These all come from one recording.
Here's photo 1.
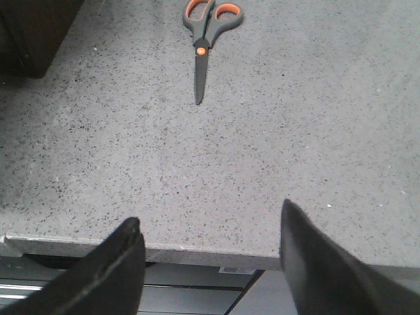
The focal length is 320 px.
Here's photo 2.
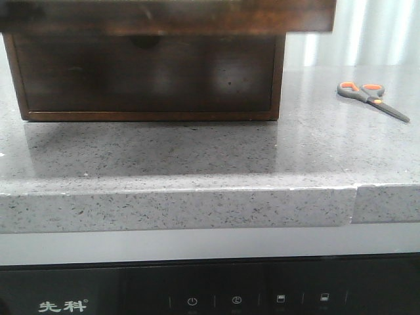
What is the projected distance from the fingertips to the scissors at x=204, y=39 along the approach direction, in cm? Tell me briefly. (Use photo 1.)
The gripper's remaining advance to be level with the scissors at x=204, y=39 is 32 centimetres.
